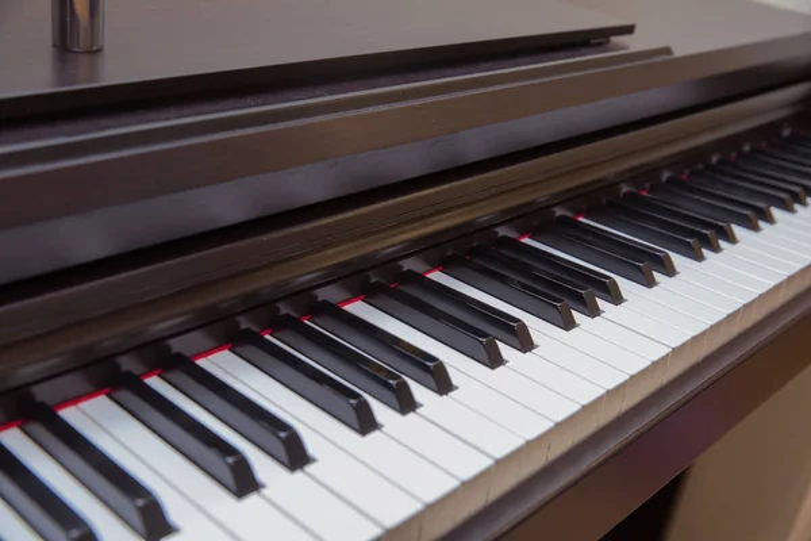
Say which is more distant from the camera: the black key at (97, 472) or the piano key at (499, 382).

piano key

